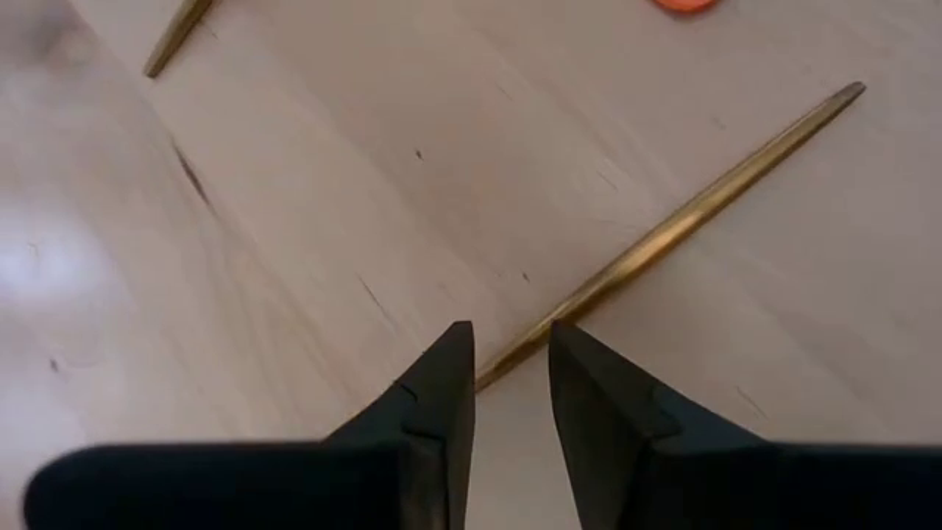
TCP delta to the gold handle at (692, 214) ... right 5 cm, up 3 cm, forward 2 cm
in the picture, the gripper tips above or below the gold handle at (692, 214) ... below
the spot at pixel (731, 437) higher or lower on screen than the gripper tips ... lower
